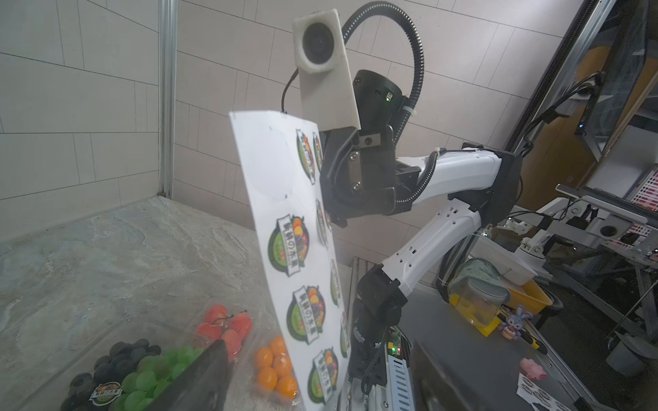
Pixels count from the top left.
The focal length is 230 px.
Operator: What's the distance to pixel (149,144) from the camera position?
Robot: 0.713 m.
Operator: what is distance of pixel (345,116) to the camera
Robot: 0.172 m.
Operator: So how far away from us is pixel (123,58) in this picture?
Robot: 0.573 m.
Operator: How far off is pixel (95,42) from whoever took this picture?
Robot: 0.509 m.
